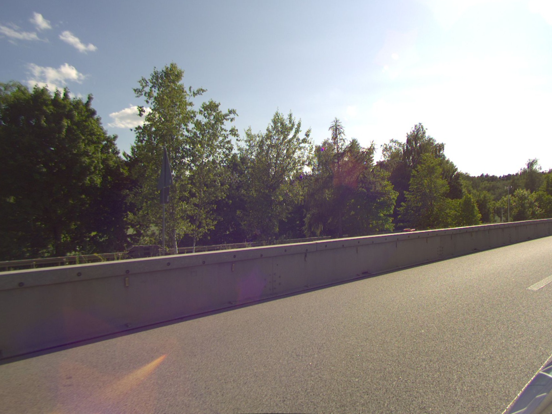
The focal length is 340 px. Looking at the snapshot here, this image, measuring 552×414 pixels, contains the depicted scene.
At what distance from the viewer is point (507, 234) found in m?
12.8

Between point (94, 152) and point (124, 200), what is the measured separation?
15594mm

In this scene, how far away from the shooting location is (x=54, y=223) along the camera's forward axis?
27.4m

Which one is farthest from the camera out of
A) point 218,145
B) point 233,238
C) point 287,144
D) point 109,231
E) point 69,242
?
point 233,238

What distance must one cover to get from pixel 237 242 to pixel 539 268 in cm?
2850

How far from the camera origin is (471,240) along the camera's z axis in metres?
10.6

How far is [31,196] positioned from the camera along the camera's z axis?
23.0 meters

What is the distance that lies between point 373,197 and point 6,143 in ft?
74.8

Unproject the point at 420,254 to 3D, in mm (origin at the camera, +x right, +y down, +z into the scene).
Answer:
(3606, 1125, 8561)

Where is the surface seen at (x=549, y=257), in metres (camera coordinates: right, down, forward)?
(7.52, 1.34, 9.45)

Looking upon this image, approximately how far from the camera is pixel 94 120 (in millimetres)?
25217

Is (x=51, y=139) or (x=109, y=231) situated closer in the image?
(x=51, y=139)

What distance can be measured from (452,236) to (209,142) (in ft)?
30.7

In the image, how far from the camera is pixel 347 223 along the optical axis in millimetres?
19302

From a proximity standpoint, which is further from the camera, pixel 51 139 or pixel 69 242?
pixel 69 242

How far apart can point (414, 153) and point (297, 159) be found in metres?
49.0

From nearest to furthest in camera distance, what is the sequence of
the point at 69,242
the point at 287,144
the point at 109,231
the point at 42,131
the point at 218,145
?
1. the point at 218,145
2. the point at 287,144
3. the point at 42,131
4. the point at 69,242
5. the point at 109,231

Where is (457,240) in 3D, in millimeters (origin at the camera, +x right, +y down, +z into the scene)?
(5262, 945, 9913)

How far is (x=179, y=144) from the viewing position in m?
12.3

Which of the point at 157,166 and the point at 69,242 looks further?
the point at 69,242

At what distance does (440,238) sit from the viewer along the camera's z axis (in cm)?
924

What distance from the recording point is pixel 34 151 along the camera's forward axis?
23018 mm

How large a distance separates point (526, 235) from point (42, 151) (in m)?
29.2
